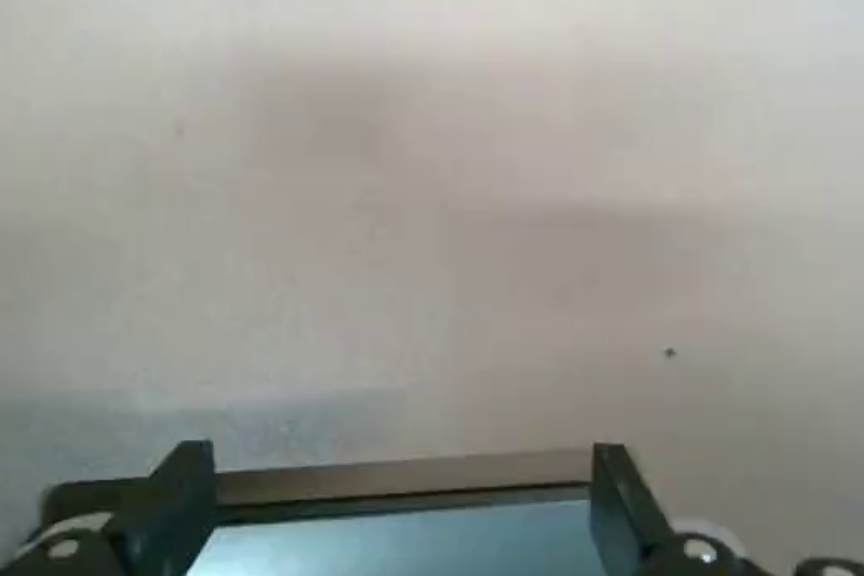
1. Say the depth of the laptop at (408, 556). (in millimeters)
218 millimetres.
